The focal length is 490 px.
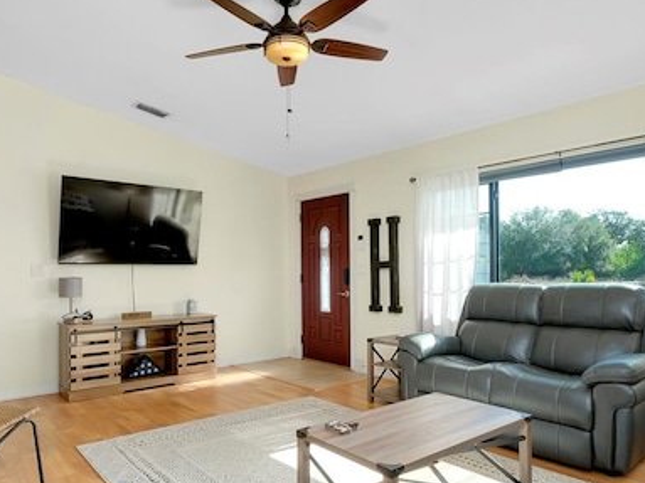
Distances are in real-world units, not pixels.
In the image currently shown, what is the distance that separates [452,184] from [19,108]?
3997 mm

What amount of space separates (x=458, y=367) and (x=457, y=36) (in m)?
2.17

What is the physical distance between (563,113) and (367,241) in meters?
2.23

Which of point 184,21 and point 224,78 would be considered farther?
point 224,78

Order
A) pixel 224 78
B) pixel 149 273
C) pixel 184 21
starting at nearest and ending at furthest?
pixel 184 21
pixel 224 78
pixel 149 273

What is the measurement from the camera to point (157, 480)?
8.48ft

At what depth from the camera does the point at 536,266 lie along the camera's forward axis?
4.31m

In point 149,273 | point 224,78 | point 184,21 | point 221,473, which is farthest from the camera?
point 149,273

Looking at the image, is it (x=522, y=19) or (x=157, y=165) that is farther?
(x=157, y=165)

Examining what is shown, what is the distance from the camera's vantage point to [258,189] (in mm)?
6244

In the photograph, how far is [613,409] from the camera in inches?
105

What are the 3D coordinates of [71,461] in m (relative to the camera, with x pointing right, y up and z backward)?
(-1.51, -1.33, -2.84)

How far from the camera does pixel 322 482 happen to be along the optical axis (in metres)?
2.58

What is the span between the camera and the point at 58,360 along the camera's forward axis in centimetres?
454

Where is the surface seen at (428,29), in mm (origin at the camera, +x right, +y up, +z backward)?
(658, 1321, -3193)

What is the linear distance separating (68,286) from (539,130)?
4258 millimetres

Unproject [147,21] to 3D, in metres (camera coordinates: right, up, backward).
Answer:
(-1.20, 1.49, -3.39)

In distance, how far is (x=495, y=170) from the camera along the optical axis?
4406 millimetres

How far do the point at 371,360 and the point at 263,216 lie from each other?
2692mm

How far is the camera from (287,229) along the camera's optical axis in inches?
256

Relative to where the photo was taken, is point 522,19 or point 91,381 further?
point 91,381

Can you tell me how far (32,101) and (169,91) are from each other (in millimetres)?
1311

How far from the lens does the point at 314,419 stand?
3.68m
